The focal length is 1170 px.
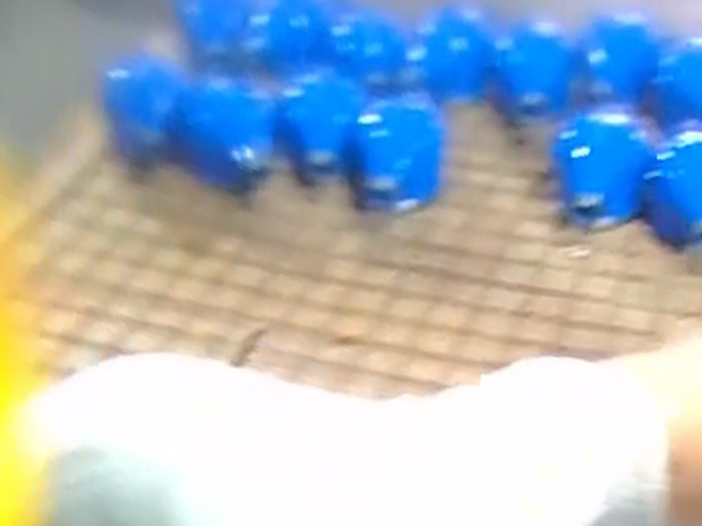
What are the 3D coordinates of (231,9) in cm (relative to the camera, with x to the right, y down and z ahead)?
(-12.2, -26.0, 122.5)

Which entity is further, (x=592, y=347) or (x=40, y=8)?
(x=40, y=8)

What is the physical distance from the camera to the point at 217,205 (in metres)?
1.03

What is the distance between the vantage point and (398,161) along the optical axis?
1.07 meters

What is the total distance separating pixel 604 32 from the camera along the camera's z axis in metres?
1.13

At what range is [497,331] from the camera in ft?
2.90

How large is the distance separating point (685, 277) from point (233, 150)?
0.40 metres

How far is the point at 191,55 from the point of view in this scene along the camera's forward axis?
1.15 m

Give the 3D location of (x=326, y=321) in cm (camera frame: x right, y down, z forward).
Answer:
(-1.9, 4.5, 90.7)

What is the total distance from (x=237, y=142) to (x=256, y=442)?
2.770ft

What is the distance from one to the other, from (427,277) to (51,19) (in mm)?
1021

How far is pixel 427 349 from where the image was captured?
2.841ft

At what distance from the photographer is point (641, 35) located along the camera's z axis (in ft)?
3.67

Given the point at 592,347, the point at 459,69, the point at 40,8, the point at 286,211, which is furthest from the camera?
the point at 40,8

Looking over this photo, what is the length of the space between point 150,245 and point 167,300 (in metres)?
0.09

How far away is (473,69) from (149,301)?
0.45 meters

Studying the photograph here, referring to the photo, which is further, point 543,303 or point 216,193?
point 216,193

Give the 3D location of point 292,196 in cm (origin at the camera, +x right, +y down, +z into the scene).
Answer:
(-5.0, -5.8, 102.4)

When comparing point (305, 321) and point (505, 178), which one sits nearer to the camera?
point (305, 321)

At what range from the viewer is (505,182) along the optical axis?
106.5 cm

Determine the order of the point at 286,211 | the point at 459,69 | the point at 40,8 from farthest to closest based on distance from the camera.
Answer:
the point at 40,8 > the point at 459,69 > the point at 286,211

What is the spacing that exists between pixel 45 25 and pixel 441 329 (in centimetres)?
106.8

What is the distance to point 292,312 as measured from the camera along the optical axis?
3.014 feet
